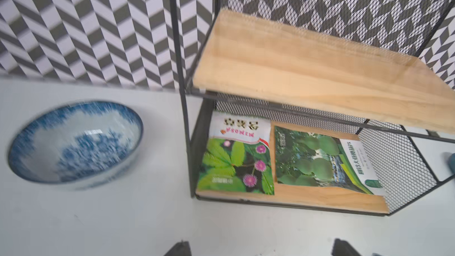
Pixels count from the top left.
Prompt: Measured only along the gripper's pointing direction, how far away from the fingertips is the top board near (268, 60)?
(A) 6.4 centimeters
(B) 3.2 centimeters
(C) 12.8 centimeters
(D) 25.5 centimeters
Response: C

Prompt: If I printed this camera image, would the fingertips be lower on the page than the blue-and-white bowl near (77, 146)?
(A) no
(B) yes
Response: B

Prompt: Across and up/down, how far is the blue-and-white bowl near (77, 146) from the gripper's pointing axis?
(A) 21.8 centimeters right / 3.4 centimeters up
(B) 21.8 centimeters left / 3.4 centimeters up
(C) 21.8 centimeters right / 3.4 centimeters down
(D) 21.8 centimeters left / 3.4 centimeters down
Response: D

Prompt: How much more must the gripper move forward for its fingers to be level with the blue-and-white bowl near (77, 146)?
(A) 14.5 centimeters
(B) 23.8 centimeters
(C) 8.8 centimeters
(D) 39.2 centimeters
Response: A

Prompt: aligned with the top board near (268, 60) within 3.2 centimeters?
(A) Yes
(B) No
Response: B

